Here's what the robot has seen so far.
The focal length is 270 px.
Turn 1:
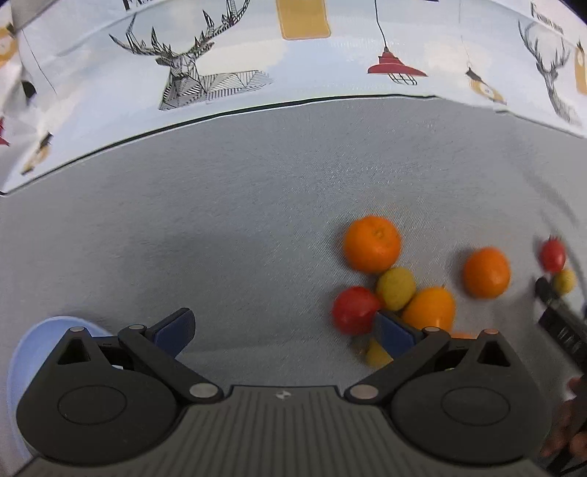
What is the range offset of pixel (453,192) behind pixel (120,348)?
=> 118 mm
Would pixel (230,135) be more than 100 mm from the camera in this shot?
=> Yes
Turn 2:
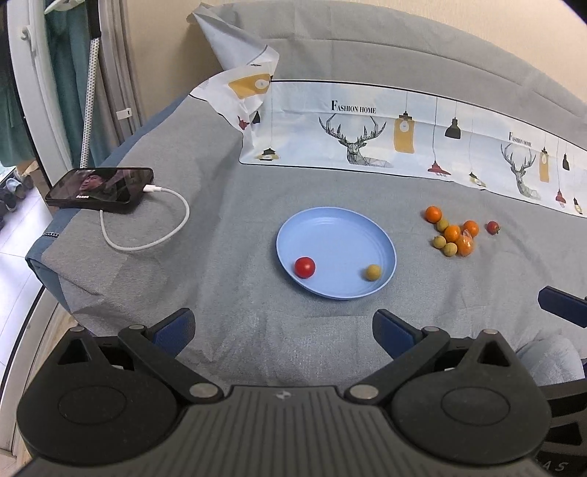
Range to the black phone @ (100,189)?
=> 278 mm
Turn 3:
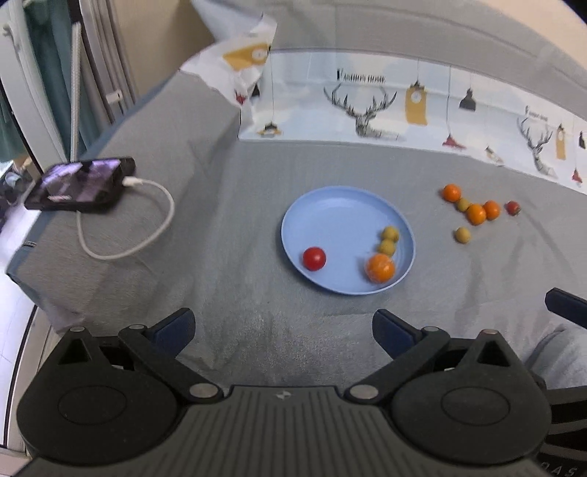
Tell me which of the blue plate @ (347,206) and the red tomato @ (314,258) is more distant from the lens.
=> The blue plate
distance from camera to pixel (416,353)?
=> 77 mm
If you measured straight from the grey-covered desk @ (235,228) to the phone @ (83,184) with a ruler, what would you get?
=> 239 mm
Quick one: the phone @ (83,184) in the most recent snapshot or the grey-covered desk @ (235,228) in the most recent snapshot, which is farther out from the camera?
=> The grey-covered desk
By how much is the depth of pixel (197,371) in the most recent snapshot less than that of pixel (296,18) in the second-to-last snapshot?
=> 255 mm
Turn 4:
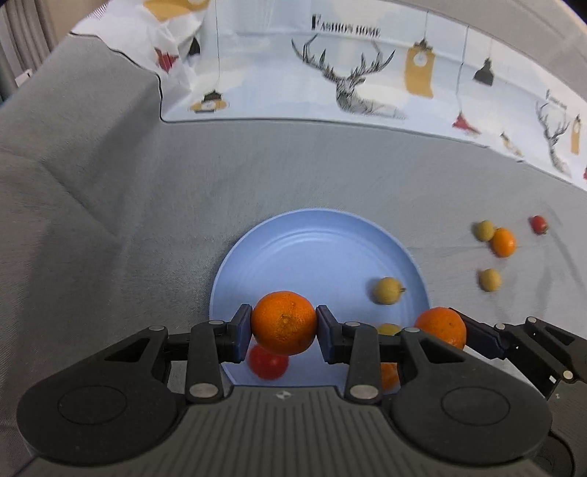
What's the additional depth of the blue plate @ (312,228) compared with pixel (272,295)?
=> 126 mm
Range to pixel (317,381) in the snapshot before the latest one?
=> 283 mm
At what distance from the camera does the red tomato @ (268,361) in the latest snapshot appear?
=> 195 mm
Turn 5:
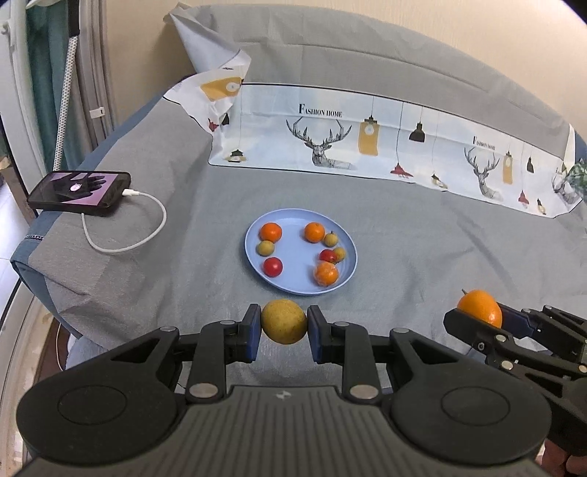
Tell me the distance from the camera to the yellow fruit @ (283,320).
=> 128 mm
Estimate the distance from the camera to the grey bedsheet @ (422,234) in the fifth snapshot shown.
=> 569 mm
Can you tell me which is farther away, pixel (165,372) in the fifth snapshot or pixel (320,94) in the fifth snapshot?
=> Pixel (320,94) in the fifth snapshot
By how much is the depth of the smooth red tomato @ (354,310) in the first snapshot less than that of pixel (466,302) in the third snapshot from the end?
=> 175 mm
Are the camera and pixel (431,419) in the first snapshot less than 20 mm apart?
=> No
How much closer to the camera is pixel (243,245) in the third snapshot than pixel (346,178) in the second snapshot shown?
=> 221 mm
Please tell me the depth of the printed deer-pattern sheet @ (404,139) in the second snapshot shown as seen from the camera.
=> 702 mm
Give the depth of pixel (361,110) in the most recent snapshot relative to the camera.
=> 713 mm
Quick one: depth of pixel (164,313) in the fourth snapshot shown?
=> 224 mm
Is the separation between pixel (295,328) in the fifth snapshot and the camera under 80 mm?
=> No
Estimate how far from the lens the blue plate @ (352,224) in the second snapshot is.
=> 492 mm
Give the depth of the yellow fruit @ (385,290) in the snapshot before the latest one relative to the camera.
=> 236 mm
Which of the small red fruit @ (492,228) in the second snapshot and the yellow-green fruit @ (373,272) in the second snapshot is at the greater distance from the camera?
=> The small red fruit
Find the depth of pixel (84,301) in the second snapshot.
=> 209 mm
